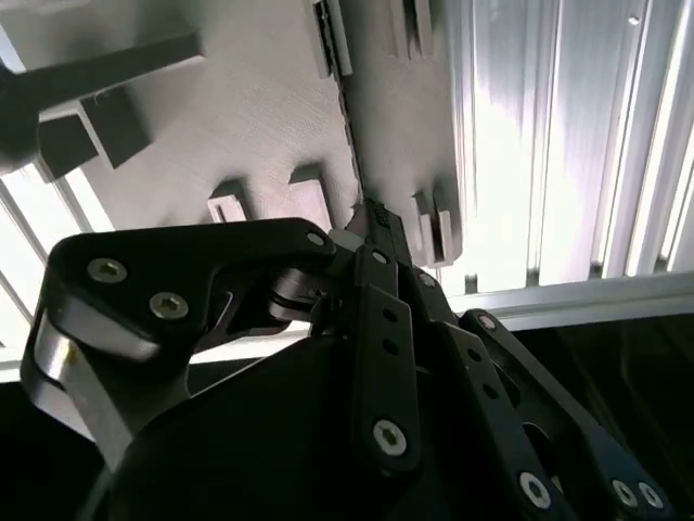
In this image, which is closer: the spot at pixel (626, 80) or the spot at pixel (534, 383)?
The spot at pixel (534, 383)

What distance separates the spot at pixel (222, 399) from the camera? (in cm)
6.7 cm

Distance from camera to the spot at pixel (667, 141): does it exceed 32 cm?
No

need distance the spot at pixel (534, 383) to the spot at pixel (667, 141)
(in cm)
19.9 cm

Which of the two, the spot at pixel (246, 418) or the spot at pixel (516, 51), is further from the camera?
The spot at pixel (516, 51)

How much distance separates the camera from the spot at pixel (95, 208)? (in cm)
26.2 cm

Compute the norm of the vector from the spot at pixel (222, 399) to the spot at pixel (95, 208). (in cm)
24.3 cm

